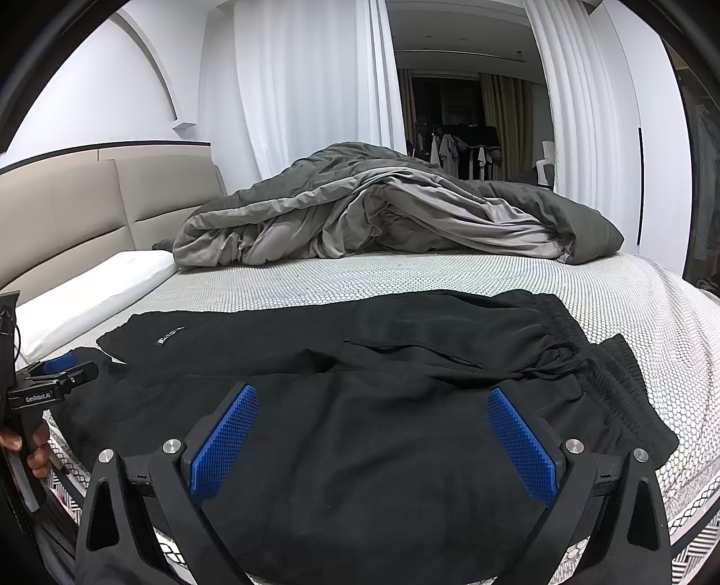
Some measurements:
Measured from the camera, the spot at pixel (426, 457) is 0.159 m away.
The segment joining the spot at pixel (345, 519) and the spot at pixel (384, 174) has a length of 0.738 m.
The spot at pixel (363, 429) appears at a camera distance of 0.181 m.
